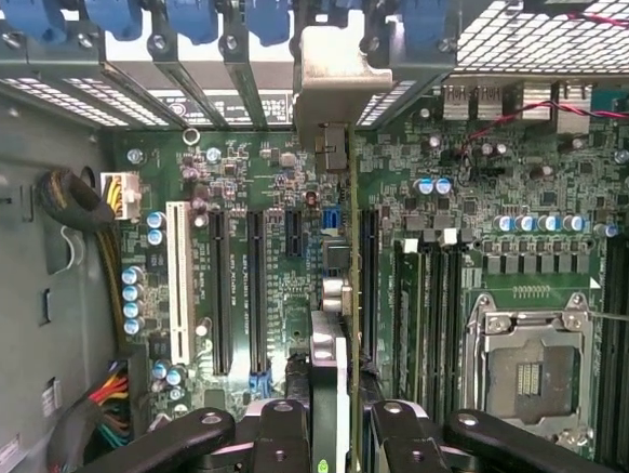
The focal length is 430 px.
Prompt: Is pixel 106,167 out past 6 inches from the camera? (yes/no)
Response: yes

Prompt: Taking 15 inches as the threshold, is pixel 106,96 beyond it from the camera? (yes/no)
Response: no

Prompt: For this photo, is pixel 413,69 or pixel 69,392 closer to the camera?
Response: pixel 413,69

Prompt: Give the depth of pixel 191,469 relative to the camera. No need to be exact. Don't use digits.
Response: four inches

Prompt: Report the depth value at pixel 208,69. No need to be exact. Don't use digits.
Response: five inches

